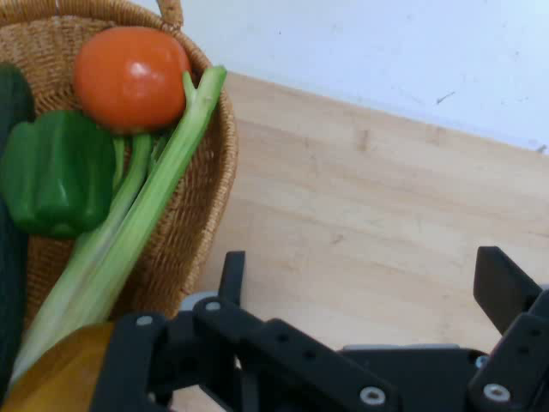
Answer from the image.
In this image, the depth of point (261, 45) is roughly 48 centimeters.
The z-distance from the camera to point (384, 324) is 41 centimeters.
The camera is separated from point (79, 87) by 37 centimeters.
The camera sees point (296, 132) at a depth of 46 centimeters.
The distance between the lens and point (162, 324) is 13 centimeters.
